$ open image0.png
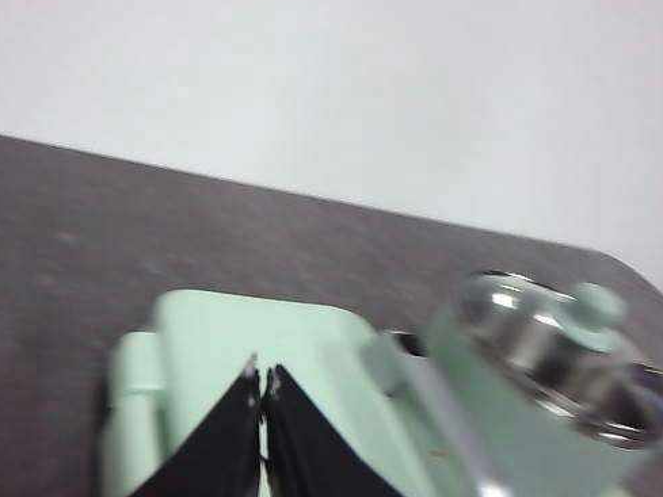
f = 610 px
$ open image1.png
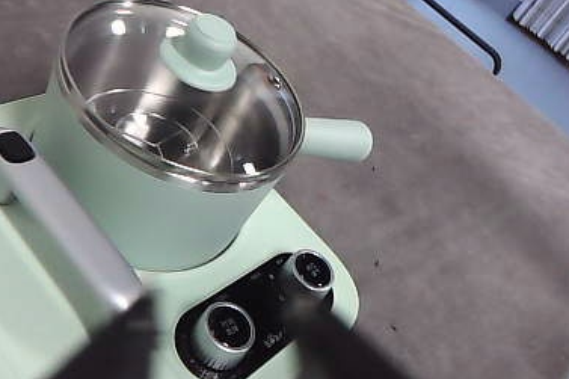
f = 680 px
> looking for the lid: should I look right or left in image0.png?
Right
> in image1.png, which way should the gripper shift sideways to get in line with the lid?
Left
